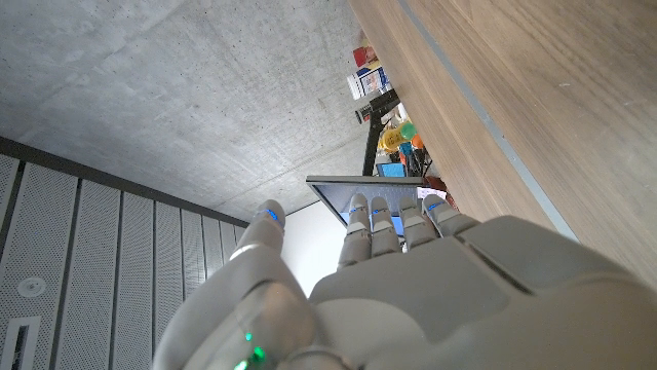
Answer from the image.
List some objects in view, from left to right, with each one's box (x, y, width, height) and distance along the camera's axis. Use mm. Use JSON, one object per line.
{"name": "black computer monitor", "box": [306, 176, 117, 59], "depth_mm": 808}
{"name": "yellow bottle", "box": [380, 121, 37, 31], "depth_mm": 1150}
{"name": "green round lid", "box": [400, 121, 17, 19], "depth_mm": 1052}

